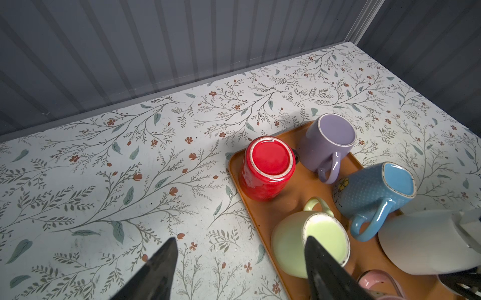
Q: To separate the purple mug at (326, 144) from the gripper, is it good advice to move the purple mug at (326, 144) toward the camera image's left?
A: no
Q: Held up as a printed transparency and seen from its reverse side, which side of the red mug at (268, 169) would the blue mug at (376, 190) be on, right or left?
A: left
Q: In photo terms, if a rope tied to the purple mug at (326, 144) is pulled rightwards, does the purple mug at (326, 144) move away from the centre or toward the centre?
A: away from the centre
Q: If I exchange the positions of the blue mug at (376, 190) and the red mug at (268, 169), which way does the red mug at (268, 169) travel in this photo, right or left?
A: right
